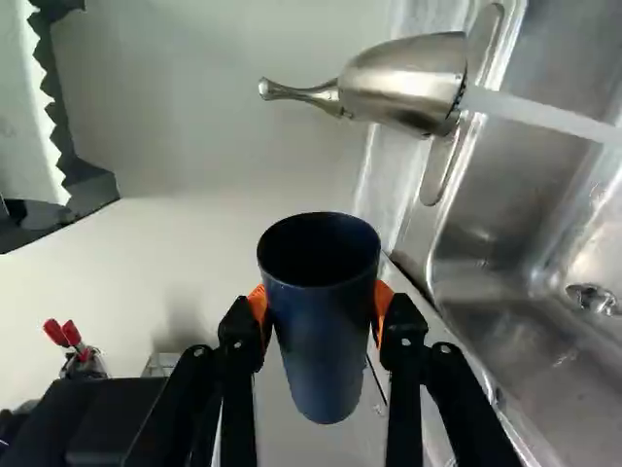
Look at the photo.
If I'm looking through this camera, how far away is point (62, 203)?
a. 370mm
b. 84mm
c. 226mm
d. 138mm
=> c.
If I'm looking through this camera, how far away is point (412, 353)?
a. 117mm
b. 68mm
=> a.
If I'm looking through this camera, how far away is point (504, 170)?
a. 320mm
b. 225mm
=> a.
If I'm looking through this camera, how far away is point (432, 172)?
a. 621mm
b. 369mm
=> b.
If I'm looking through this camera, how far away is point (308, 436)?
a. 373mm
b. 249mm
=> a.
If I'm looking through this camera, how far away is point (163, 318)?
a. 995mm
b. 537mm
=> b.
